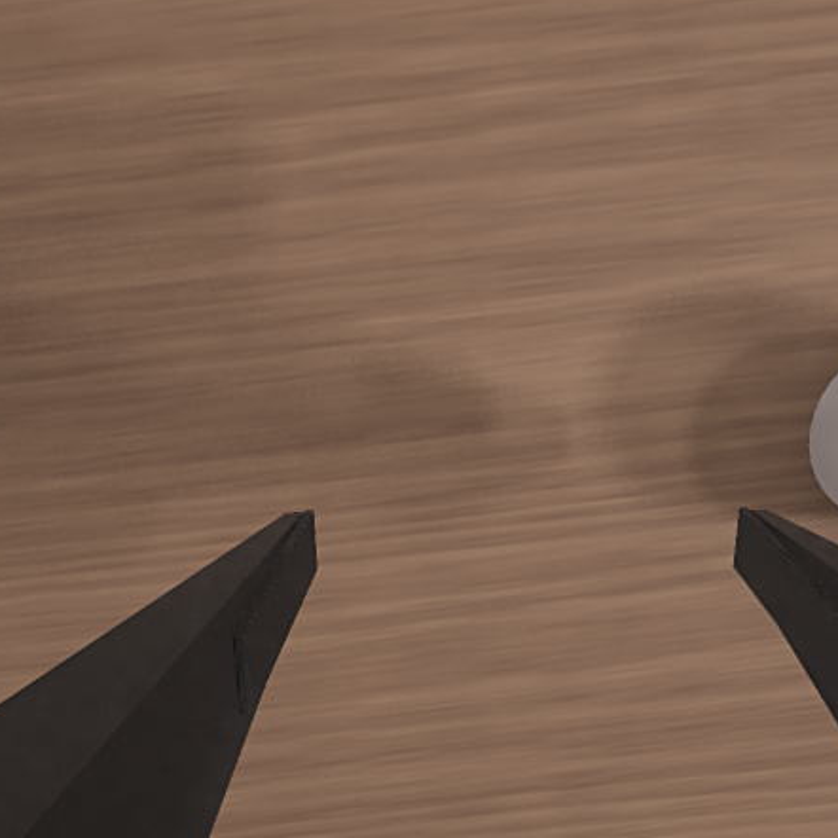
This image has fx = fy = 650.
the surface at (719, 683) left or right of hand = right
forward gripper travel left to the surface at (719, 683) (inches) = 2.4
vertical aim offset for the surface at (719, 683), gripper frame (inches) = 3.2 down
